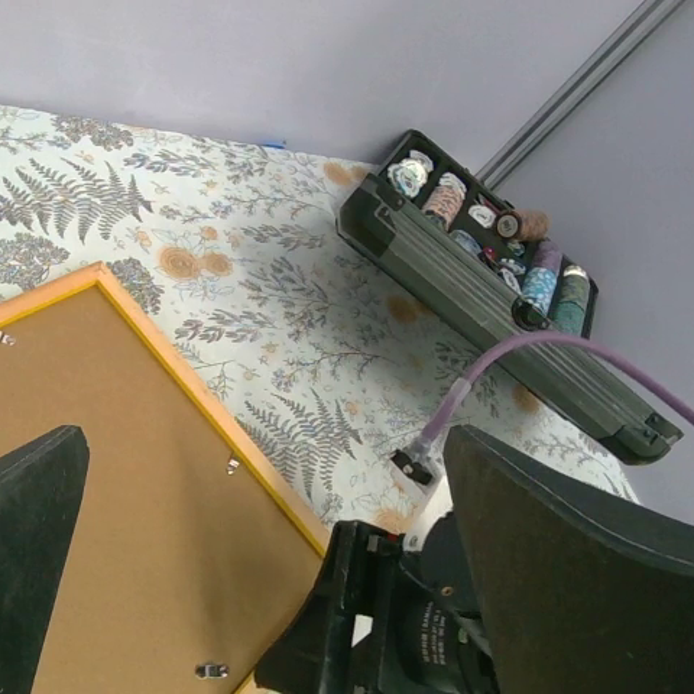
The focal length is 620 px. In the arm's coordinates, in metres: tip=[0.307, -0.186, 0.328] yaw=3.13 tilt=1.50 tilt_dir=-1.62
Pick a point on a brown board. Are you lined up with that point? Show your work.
Brown board: at (191, 564)
Where the gripper would land, going straight down: (42, 646)
Gap right in the picture ~ 0.090 m
Gap up in the picture ~ 0.062 m
Picture right, in the arm's axes = (cos(yaw), sin(yaw)) = (cos(3.13), sin(3.13)) = (-1.000, 0.012)
Picture up, in the arm's axes = (-sin(yaw), cos(yaw)) = (-0.012, -1.000)
Move = gap right * picture right + gap up * picture up = 0.090 * (-1.000, 0.012) + 0.062 * (-0.012, -1.000) = (-0.091, -0.061) m
Goal = tip + move = (0.307, -0.186) + (-0.091, -0.061) = (0.216, -0.247) m
Length of the move = sqrt((-0.091)**2 + (-0.061)**2) = 0.110 m
Lined up (within 0.02 m)? 0.110 >= 0.02, so no
